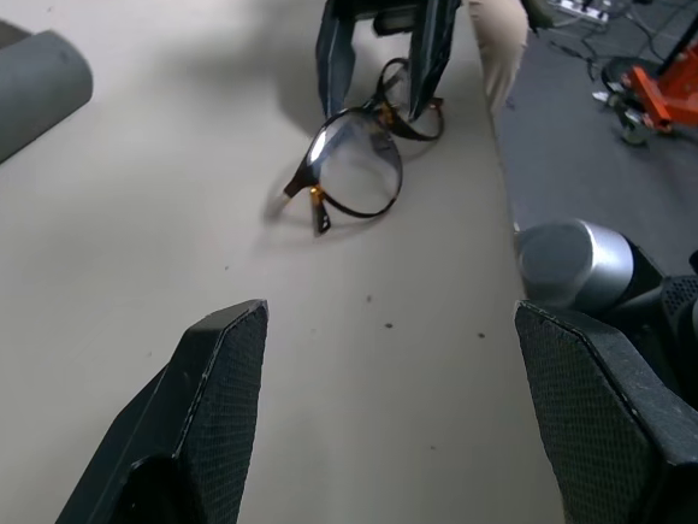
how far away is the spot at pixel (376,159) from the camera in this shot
It's about 23.2 centimeters away.

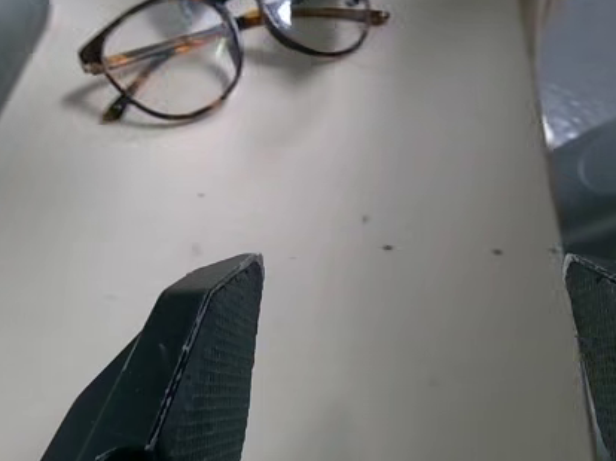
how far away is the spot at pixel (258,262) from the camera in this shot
It's about 10.7 centimeters away.

